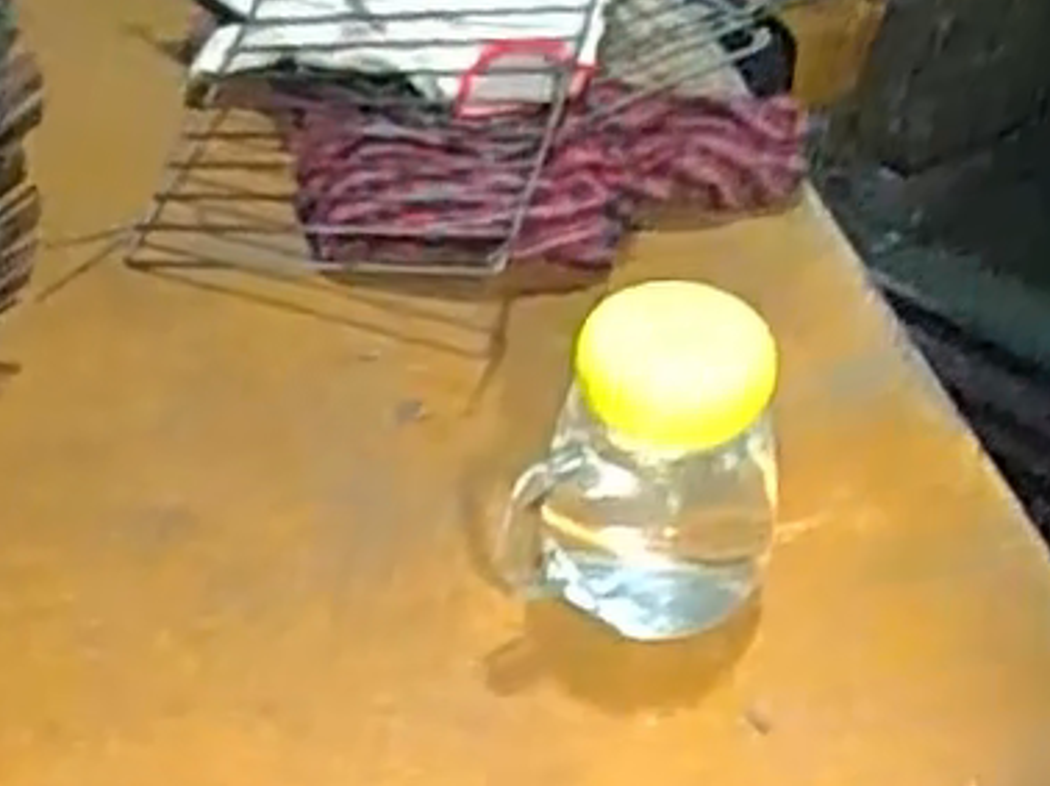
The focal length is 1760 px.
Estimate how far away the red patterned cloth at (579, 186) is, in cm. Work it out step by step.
Edges: (293, 200), (806, 165)
Real span: about 23.4 cm
Span in pixels = sqrt((806 - 293)^2 + (200 - 165)^2) = 514 px
Depth = focal length * real span / span in pixels = 1760 * 23.4 / 514 = 80.1 cm
